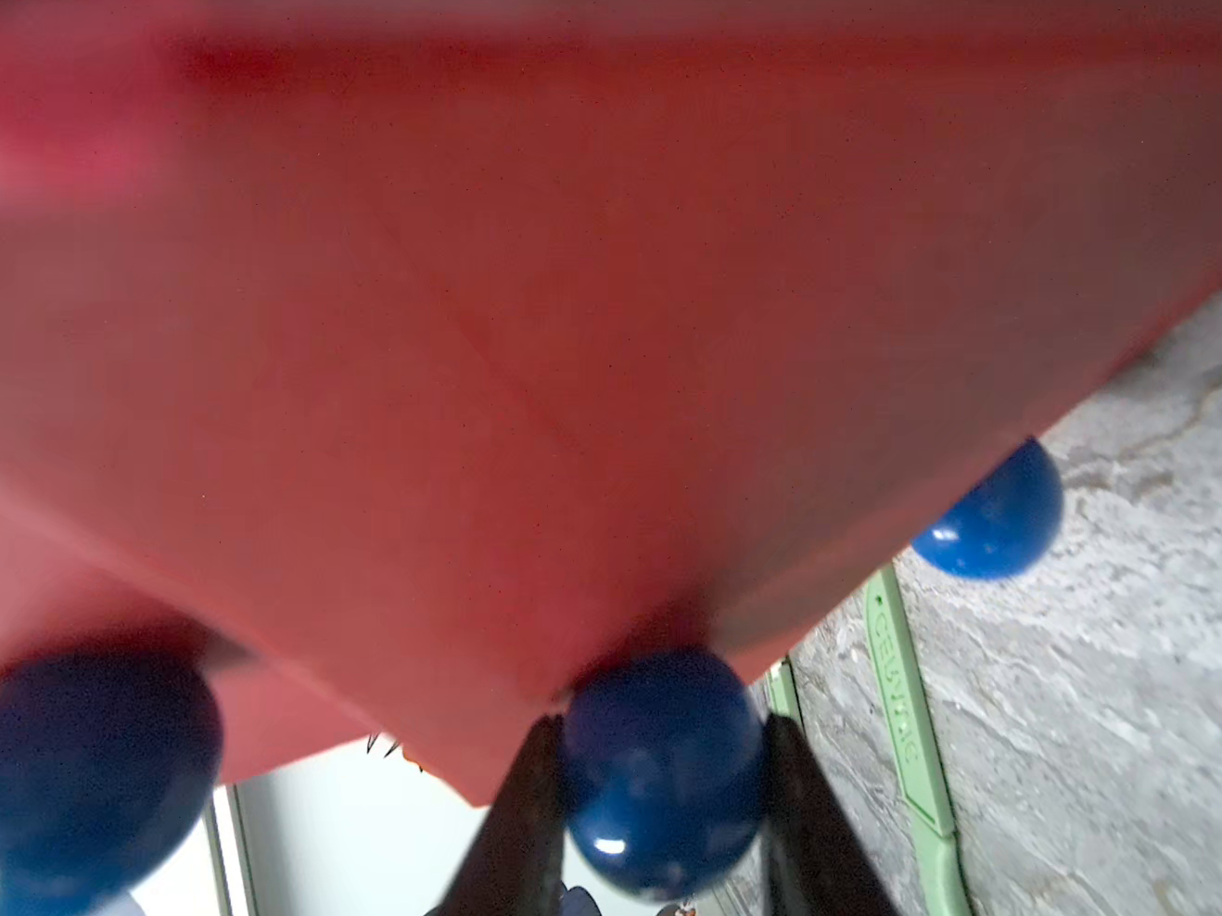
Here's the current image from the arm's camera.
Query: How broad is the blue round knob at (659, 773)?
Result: 26mm
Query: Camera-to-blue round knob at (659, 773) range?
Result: 77mm
